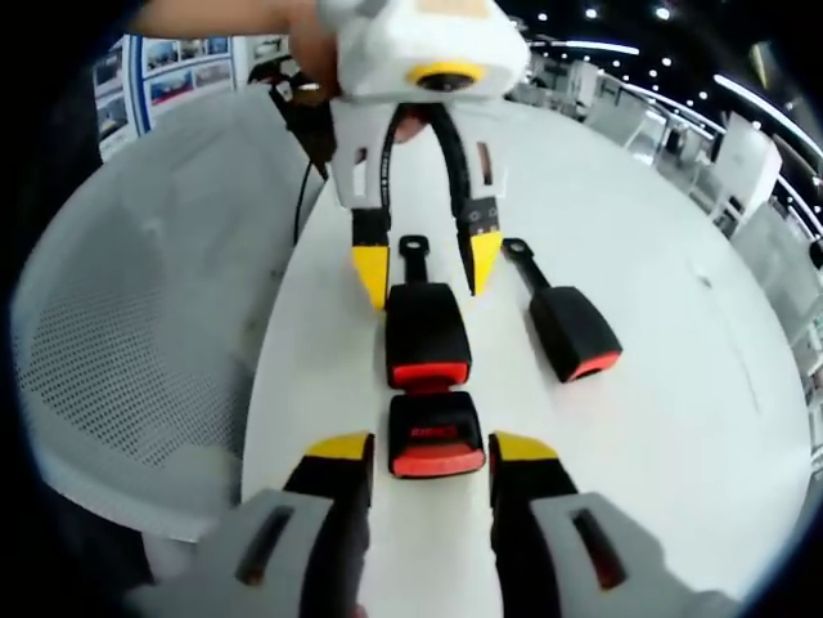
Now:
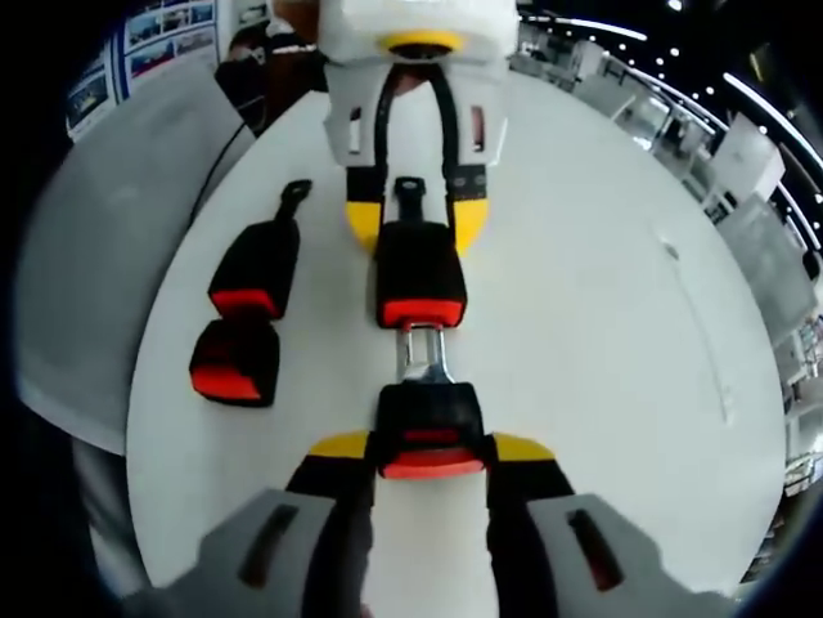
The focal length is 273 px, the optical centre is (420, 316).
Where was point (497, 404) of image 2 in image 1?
[629, 430]
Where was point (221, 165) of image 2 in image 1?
[297, 207]
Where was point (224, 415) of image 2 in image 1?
[410, 489]
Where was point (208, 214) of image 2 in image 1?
[306, 262]
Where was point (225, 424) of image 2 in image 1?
[414, 498]
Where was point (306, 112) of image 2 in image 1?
hidden
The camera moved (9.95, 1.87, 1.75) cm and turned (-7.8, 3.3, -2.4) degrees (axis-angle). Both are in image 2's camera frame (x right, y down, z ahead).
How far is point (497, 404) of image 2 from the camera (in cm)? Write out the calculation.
Match in image 1: (629, 430)
Lens distortion: too large to triangulate
Depth by eye ≈ 14.7 cm
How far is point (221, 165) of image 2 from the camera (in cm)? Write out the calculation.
Match in image 1: (297, 207)
Lens distortion: too large to triangulate
Depth by eye ≈ 24.6 cm
